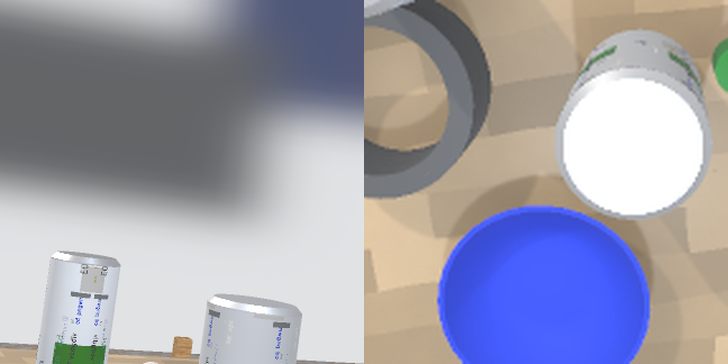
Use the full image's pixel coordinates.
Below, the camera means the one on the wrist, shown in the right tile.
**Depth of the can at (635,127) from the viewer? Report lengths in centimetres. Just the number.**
35.9

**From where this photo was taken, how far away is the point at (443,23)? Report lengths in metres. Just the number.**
0.447

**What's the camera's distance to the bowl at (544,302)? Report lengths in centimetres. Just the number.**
51.8

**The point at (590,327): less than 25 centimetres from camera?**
no

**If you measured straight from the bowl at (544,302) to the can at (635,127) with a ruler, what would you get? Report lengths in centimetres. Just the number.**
18.8

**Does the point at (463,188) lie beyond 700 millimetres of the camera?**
no

